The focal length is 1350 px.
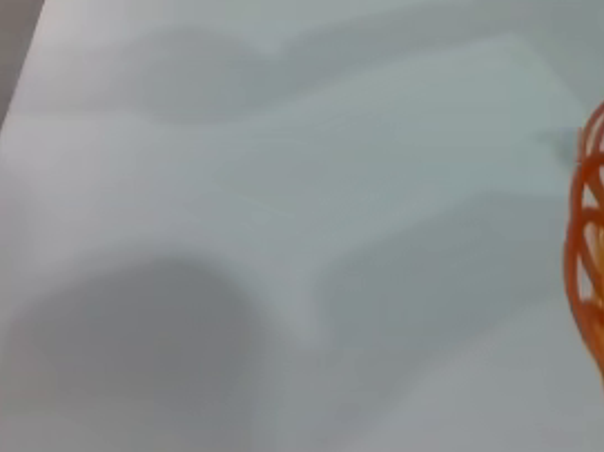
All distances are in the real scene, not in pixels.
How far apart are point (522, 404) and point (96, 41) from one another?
382mm

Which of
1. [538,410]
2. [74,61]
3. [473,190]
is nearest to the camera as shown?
[538,410]

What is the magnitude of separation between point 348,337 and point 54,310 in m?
0.105

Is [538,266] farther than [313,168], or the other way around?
[313,168]

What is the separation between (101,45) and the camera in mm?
707

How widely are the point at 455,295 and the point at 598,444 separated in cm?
9.2

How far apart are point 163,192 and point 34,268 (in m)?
0.067

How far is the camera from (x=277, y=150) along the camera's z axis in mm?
578

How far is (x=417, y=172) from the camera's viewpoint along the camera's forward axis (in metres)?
0.550

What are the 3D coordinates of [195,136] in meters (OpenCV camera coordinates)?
(-0.047, -0.039, 0.599)

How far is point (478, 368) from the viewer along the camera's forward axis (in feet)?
1.396

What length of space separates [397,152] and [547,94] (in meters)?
0.086

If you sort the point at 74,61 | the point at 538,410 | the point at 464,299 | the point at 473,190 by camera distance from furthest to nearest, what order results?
1. the point at 74,61
2. the point at 473,190
3. the point at 464,299
4. the point at 538,410

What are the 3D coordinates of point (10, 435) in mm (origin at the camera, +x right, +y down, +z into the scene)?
(-85, 61, 420)

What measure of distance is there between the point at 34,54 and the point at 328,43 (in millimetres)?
148

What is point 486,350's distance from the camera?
434 millimetres

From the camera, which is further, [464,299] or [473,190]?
[473,190]

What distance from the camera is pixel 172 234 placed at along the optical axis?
522 millimetres

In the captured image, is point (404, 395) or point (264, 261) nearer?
point (404, 395)

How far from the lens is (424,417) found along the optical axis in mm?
407

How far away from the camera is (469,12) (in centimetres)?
71.0

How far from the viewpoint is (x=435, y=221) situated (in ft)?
1.682

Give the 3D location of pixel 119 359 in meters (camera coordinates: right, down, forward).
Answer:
(-0.058, 0.043, 0.450)
